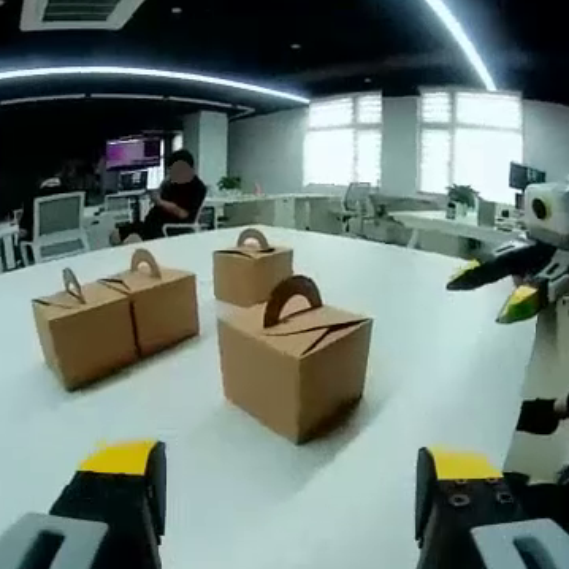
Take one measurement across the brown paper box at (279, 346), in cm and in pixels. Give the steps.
Real span ~ 13.7 cm
Endpoints: (231, 315), (359, 399)
Span in pixels = sqrt((359 - 231)**2 + (399 - 315)**2) = 153 px
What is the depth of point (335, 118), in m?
5.06
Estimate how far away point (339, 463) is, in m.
0.23
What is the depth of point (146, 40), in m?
2.54
